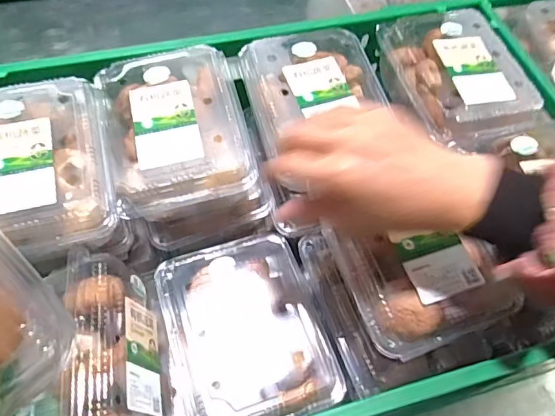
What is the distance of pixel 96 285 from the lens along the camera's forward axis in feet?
1.245

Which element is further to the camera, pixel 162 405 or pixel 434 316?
pixel 162 405

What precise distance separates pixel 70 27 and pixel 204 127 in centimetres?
54.9

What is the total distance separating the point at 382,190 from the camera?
0.305m

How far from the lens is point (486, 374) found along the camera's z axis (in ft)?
1.177

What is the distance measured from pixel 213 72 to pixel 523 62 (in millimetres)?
325

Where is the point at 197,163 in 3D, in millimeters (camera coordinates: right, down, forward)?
(-68, -38, 407)

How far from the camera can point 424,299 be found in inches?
14.01

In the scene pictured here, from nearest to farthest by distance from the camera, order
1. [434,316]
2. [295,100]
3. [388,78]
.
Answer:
[434,316], [295,100], [388,78]

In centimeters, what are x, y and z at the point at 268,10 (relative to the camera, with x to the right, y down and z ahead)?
(-1.6, -35.4, 85.2)

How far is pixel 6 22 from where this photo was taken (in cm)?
80.5

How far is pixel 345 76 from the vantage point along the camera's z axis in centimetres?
47.3

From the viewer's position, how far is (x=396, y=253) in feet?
1.230

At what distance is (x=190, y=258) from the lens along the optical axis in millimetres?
462

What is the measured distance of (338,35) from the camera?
1.704 feet

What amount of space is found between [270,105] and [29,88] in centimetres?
21.9

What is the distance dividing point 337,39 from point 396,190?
0.911ft

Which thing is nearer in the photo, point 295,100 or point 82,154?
point 82,154

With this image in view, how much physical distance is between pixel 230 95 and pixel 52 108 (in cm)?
16.2

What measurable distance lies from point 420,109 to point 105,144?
314 mm

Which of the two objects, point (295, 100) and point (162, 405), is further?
point (295, 100)

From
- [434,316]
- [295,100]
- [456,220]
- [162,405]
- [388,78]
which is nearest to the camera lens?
[456,220]

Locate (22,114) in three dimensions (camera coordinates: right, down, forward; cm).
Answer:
(-22.8, -8.4, 42.5)
